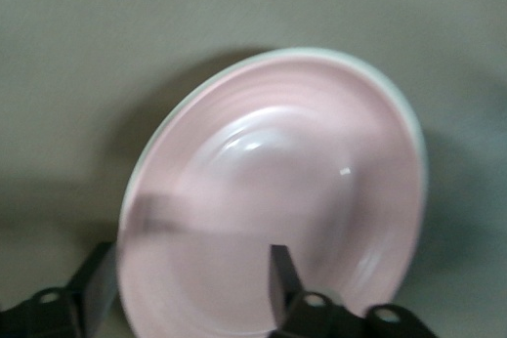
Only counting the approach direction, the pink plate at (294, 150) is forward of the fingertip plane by 5.5 cm.
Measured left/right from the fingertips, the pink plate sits 5.5 cm to the right.
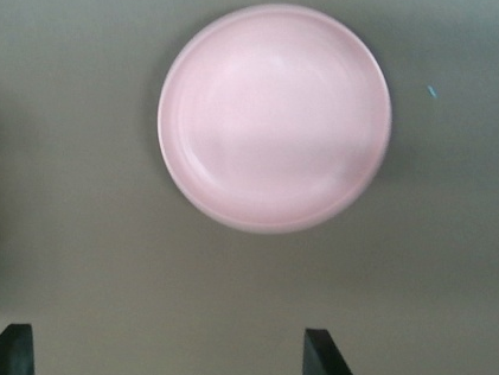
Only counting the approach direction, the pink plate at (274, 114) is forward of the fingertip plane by 25.8 cm.
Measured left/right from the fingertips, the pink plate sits 7.8 cm to the right.
